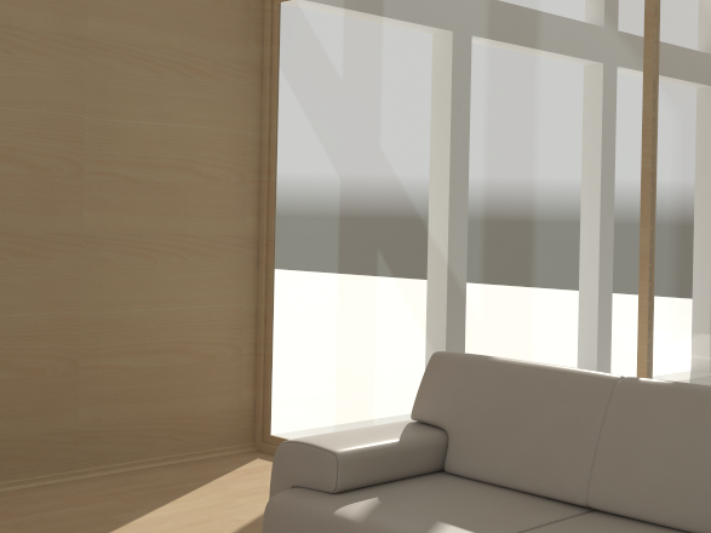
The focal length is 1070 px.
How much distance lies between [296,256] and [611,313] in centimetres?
216

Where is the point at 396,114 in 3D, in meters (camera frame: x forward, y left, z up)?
(5.49, -0.21, 0.78)

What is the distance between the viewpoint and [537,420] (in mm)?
3660

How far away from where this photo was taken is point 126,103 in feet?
18.8

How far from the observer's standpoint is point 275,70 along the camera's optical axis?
246 inches

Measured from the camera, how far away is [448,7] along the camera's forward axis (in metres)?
5.20

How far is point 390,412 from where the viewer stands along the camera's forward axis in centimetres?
555

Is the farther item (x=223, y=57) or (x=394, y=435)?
(x=223, y=57)

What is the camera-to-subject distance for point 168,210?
5934 mm

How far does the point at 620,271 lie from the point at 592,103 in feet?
2.43

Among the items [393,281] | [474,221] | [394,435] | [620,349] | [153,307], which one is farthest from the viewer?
[153,307]

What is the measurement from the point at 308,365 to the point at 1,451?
1.62 m

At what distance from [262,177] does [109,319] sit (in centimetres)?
122

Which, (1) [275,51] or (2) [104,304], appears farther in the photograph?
(1) [275,51]

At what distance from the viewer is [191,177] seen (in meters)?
6.02

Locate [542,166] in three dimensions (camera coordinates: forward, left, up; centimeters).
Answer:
(478, -84, 45)

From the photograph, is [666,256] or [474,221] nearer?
[666,256]

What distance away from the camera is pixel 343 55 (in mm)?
5798

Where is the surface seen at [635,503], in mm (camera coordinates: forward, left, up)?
(3291, -864, -732)

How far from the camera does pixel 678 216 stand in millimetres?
4219

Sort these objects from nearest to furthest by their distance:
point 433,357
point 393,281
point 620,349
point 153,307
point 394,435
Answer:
point 394,435 → point 433,357 → point 620,349 → point 393,281 → point 153,307

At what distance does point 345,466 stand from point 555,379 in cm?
77

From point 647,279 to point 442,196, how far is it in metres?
1.26
